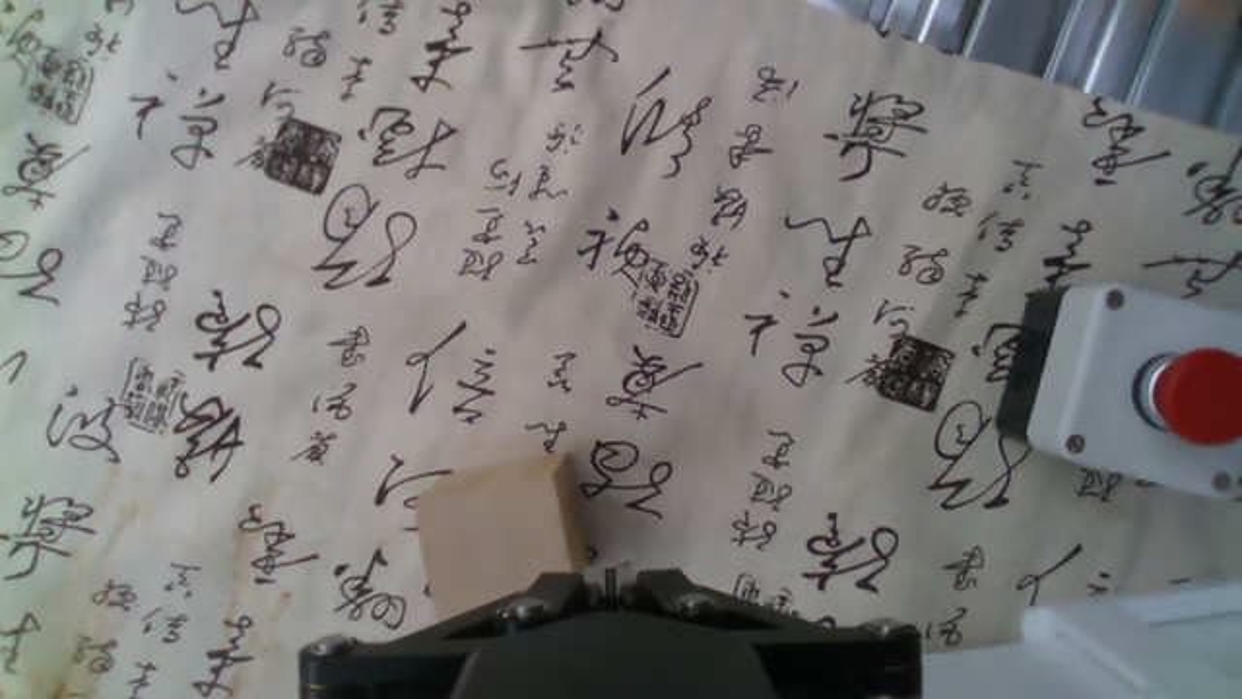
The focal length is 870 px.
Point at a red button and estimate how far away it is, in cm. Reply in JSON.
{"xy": [1200, 377], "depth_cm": 29.5}
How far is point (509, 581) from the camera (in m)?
0.34
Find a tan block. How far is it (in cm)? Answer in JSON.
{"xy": [497, 511], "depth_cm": 33.8}
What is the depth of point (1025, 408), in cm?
37.1
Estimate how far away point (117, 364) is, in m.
0.40
